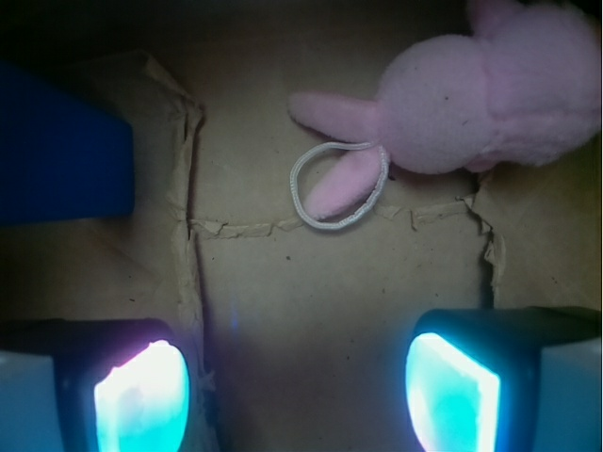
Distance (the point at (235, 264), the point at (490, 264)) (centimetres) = 9.0
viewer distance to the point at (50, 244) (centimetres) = 10.2
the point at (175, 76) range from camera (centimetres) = 10.0
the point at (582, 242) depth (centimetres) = 10.8
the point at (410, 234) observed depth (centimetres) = 10.6
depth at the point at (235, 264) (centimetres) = 10.4
